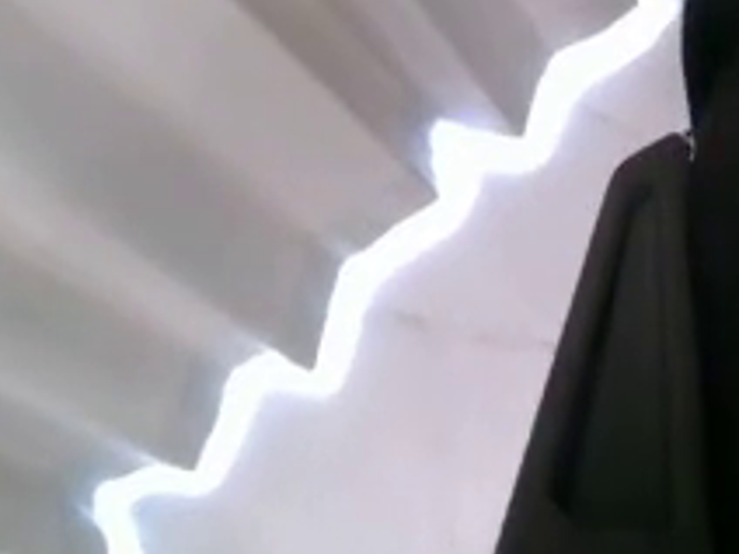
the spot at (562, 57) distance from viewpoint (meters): 1.44
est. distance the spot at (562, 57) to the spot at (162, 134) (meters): 0.52
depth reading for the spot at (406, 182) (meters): 1.41
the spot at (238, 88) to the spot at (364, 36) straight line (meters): 0.16
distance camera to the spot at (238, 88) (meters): 1.24
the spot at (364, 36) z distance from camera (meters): 1.29
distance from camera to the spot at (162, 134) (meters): 1.22
